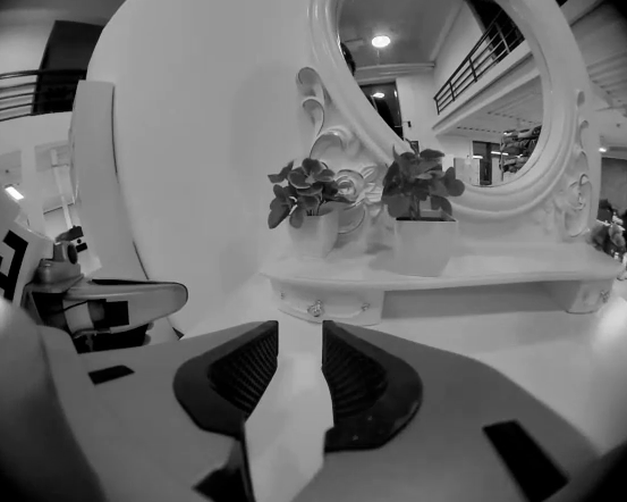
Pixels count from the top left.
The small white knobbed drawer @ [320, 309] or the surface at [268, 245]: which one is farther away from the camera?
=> Out of the small white knobbed drawer @ [320, 309] and the surface at [268, 245], the one further from the camera is the surface at [268, 245].
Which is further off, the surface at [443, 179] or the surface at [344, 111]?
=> Looking at the surface at [443, 179] and the surface at [344, 111], the one further back is the surface at [344, 111].
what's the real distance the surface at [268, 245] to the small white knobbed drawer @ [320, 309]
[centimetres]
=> As the crow flies, the surface at [268, 245] to the small white knobbed drawer @ [320, 309] is 23.3 cm.
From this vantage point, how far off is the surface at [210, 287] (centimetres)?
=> The surface at [210, 287] appears at a camera distance of 57.6 cm.
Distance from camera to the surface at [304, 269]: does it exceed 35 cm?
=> no
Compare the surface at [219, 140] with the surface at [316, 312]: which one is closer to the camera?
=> In the comparison between the surface at [219, 140] and the surface at [316, 312], the closer to the camera is the surface at [316, 312].
